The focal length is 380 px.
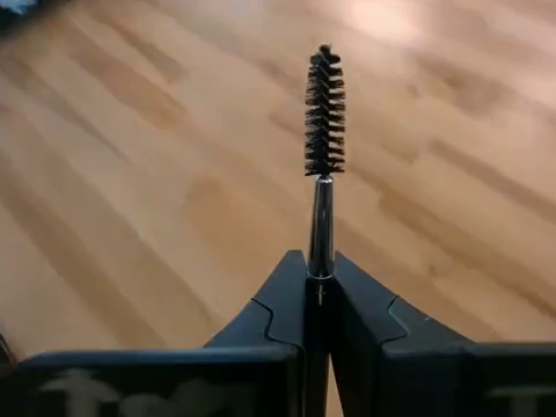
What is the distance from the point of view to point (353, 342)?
74 mm

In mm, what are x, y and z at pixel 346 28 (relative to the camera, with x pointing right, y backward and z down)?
(86, -464, -224)

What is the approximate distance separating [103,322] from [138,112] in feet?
0.78

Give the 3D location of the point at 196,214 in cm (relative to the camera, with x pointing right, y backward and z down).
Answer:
(-7.8, -36.2, 0.6)

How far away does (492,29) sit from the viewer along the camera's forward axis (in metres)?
0.43

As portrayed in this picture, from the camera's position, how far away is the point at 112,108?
44.6cm

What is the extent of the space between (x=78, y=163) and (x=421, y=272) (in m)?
0.36

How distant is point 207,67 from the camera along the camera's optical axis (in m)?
0.46

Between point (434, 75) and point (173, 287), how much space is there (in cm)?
35.0

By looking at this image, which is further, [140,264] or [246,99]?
[246,99]

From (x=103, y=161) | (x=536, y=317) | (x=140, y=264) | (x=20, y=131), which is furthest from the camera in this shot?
(x=20, y=131)

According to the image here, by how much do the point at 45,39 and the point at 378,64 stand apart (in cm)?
45.7

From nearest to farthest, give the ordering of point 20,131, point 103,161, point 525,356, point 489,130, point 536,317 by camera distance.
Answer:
point 525,356 < point 536,317 < point 489,130 < point 103,161 < point 20,131

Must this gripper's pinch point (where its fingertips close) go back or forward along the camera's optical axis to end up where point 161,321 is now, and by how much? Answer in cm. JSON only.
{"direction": "forward", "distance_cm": 20.7}

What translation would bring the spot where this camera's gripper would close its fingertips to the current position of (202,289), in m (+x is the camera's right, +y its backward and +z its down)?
(-0.077, -0.217, 0.051)

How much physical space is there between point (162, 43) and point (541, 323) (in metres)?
0.51

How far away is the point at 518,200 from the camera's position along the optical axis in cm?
32.8

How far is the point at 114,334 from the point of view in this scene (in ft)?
1.04

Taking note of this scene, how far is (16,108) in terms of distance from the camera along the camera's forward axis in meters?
0.47

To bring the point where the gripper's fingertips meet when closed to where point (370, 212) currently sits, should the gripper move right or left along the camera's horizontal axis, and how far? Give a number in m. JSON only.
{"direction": "right", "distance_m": 0.071}

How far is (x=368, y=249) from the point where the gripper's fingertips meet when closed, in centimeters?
22.5

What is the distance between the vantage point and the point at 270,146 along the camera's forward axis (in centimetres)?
39.0

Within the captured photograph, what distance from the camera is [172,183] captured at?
38.3 cm

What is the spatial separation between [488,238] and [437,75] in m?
0.20

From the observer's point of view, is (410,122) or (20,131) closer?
(410,122)

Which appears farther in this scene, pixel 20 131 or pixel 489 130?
pixel 20 131

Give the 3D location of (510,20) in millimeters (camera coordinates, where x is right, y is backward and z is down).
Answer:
(276, -437, -223)
